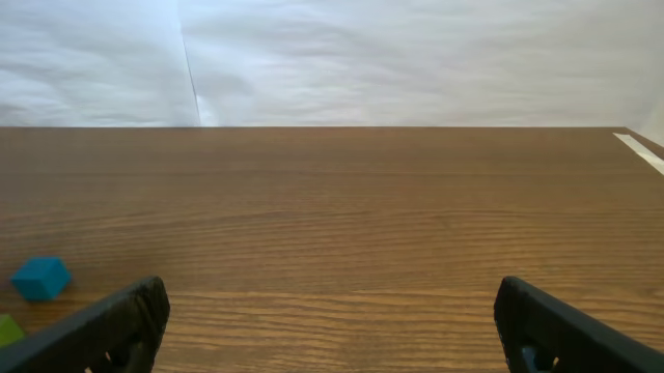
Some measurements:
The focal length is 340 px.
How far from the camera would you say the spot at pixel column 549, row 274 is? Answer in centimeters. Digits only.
33.0
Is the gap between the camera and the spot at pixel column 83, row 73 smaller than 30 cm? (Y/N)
N
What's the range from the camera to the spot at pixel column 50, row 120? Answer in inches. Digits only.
24.8
